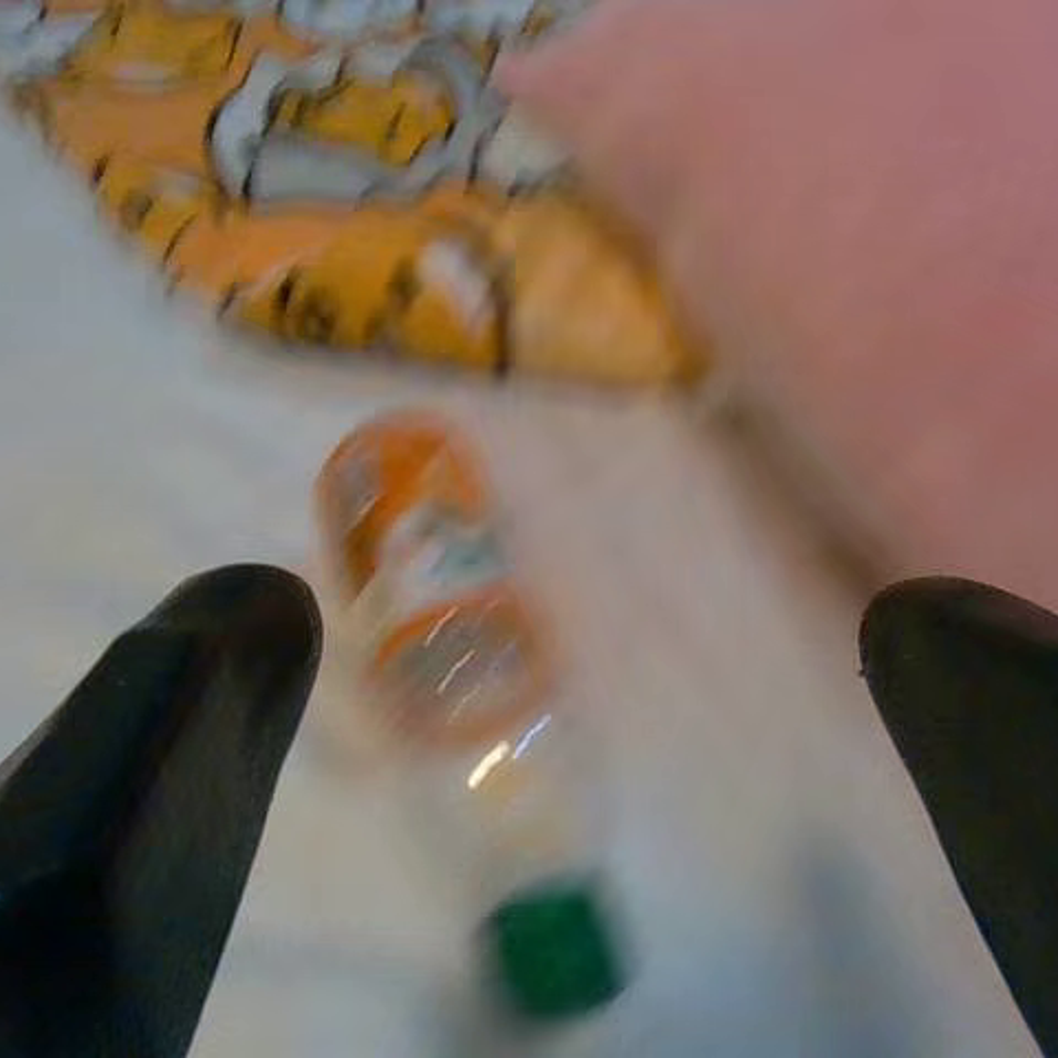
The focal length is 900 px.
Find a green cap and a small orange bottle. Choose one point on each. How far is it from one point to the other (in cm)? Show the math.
Green cap: at (549, 951), depth ≈ 19.6 cm
Small orange bottle: at (439, 607), depth ≈ 25.4 cm
Gap across the image ≈ 7.7 cm
Depth gap = 25.4 − 19.6 = 5.8 cm
Distance = √(gap across the image² + depth gap²) = √(7.7² + 5.8²) = 9.6 cm
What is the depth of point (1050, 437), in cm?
18.8
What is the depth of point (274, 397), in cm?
38.8
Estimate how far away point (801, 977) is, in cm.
22.1
